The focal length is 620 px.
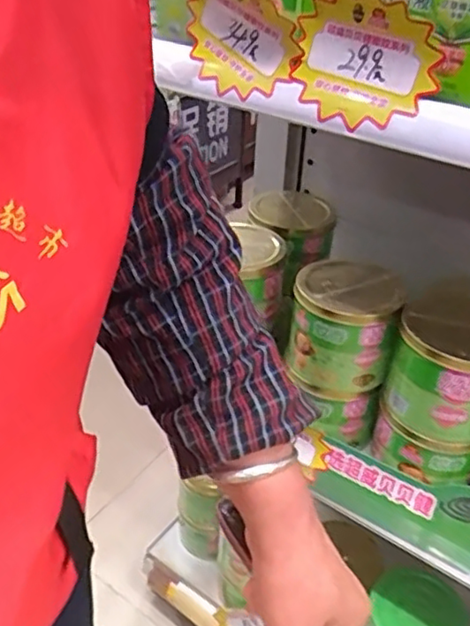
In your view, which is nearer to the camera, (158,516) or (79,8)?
(79,8)

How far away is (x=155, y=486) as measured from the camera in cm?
142.9

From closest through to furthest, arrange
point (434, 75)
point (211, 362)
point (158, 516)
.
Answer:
point (211, 362) → point (434, 75) → point (158, 516)

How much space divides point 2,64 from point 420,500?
723 mm

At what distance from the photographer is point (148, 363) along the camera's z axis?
400mm

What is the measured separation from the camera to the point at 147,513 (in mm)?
1401

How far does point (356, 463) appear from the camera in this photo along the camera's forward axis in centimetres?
81.2

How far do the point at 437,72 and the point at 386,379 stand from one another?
388mm

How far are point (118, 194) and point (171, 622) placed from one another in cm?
118.8

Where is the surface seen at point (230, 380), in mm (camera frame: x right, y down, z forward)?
(-3, 42, 394)

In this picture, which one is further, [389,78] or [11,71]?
[389,78]

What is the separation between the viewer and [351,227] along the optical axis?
1.129m

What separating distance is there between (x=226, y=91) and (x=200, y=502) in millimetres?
724

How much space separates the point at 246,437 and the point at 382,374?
0.455 m

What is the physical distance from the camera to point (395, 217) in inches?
42.21

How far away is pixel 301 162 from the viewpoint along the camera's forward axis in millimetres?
1123

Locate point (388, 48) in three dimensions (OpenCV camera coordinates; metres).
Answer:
(0.139, -0.239, 0.550)

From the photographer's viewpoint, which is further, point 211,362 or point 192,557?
point 192,557

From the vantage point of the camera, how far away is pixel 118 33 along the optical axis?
0.214 m

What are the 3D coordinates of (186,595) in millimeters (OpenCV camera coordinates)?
(-86, 505, 1147)

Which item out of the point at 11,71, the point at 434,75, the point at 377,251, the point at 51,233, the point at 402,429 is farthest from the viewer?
the point at 377,251

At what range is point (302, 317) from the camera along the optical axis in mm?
776

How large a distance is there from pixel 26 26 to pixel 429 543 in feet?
2.481
